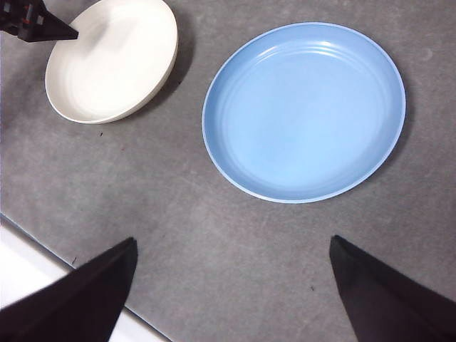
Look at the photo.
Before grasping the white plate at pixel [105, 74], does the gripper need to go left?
yes

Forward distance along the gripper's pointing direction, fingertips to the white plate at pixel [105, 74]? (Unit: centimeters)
Still 35.7 centimeters.

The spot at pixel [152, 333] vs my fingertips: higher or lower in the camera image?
The spot at pixel [152, 333] is lower in the camera image.

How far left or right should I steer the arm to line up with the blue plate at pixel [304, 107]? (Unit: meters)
Should be 0.076 meters to the right.

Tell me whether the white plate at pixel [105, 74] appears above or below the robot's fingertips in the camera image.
The white plate at pixel [105, 74] appears above the robot's fingertips in the camera image.

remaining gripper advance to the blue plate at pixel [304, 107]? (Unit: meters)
Around 0.242 meters to go.

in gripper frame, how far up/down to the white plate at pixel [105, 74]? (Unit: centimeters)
The gripper should go 3.4 centimeters up.

